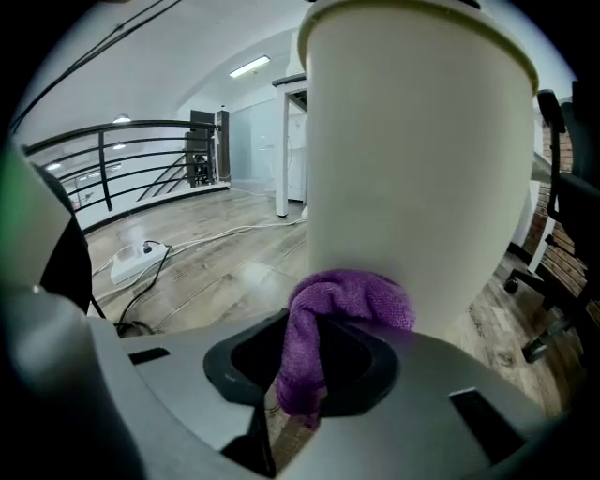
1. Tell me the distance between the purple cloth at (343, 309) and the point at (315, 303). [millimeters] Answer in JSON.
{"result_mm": 20}
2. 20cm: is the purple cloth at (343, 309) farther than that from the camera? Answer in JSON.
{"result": false}
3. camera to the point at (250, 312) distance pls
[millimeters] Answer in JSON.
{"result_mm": 254}
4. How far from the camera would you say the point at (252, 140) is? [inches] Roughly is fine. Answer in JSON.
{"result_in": 137}
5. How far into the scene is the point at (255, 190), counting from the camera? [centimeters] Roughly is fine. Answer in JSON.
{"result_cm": 181}
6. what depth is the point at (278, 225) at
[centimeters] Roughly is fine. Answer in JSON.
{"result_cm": 68}
